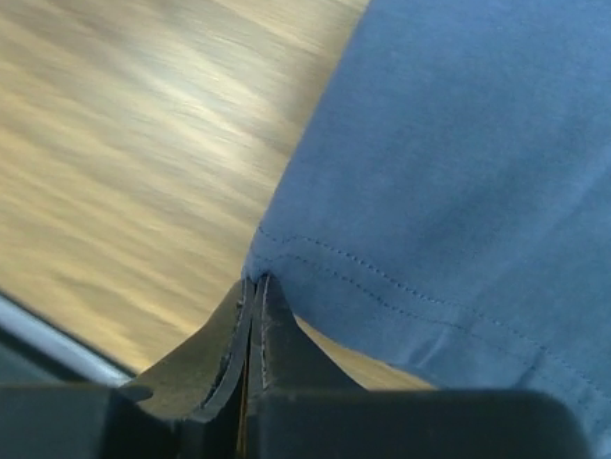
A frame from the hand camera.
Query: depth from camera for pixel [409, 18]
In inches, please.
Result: That's 5.2in.
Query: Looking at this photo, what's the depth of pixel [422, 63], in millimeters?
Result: 135mm.
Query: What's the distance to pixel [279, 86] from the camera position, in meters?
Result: 0.144m, roughly.
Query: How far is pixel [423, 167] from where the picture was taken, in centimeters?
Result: It's 14.5cm away.
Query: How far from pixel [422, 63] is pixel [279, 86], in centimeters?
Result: They're about 3.7cm apart.
